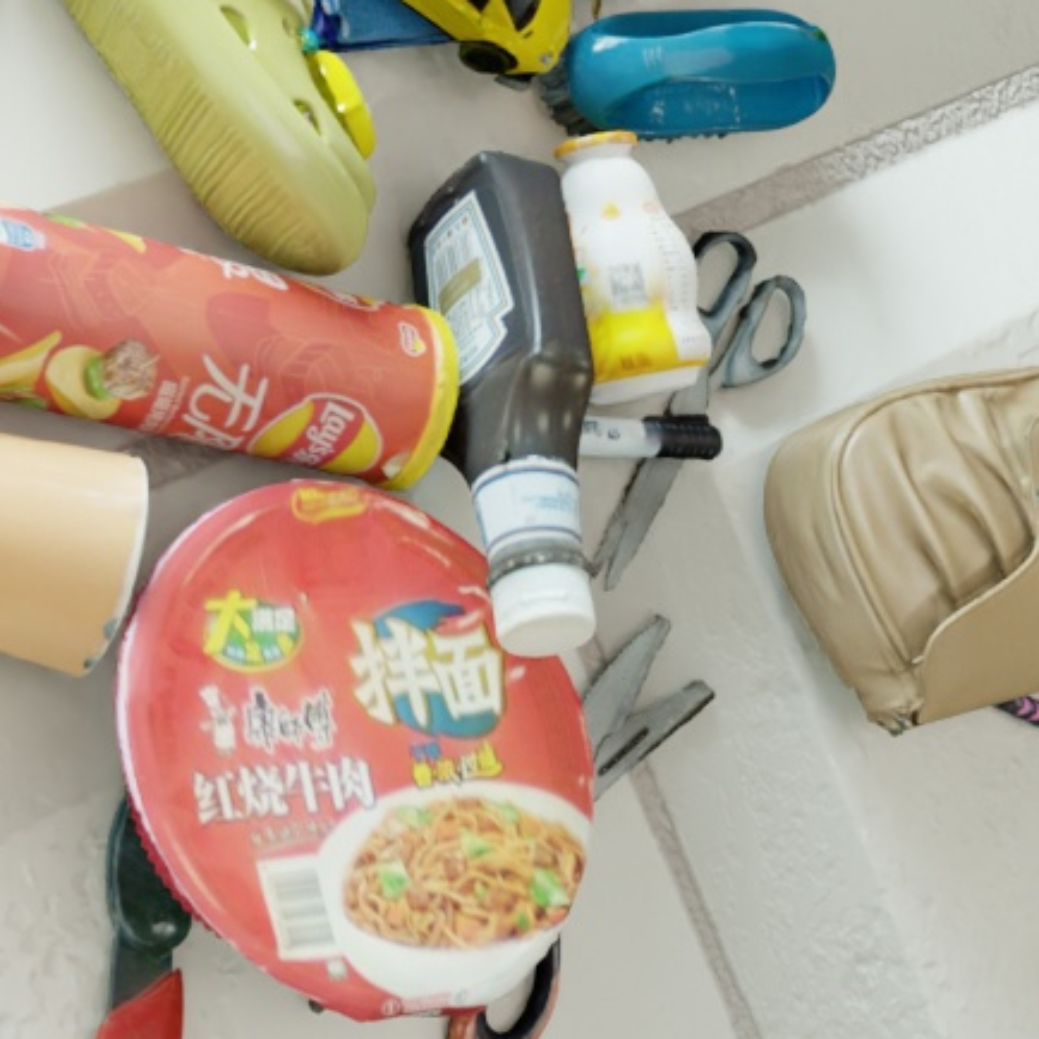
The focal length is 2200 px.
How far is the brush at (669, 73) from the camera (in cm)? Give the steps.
Edges: (537, 82), (836, 69)
Real size across the line of sight ≈ 12.9 cm
Size in the image = √((836 − 537)² + (82 − 69)²) = 299 px
Distance = focal length × real size / size in the image = 2200 × 12.9 / 299 = 94.9 cm
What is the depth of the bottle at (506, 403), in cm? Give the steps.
Edges: (480, 151), (566, 655)
Real size across the line of sight ≈ 19.3 cm
Size in the image = √((566 − 480)² + (655 − 151)²) = 511 px
Distance = focal length × real size / size in the image = 2200 × 19.3 / 511 = 83.1 cm
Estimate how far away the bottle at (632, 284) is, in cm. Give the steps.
Edges: (615, 130), (655, 395)
Real size across the line of sight ≈ 11.0 cm
Size in the image = √((655 − 615)² + (395 − 130)²) = 268 px
Distance = focal length × real size / size in the image = 2200 × 11.0 / 268 = 90.3 cm
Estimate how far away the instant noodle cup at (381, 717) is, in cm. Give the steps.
Edges: (354, 485), (354, 1021)
Real size across the line of sight ≈ 19.0 cm
Size in the image = 1021 − 485 = 536 px
Distance = focal length × real size / size in the image = 2200 × 19.0 / 536 = 78.0 cm
